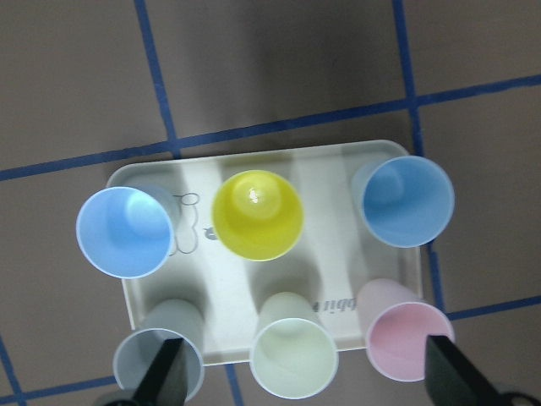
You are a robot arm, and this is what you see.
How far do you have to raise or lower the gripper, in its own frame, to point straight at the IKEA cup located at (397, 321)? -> 6.1 centimeters down
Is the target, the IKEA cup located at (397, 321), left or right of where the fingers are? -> Right
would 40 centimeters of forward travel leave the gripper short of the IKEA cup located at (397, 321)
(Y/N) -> N
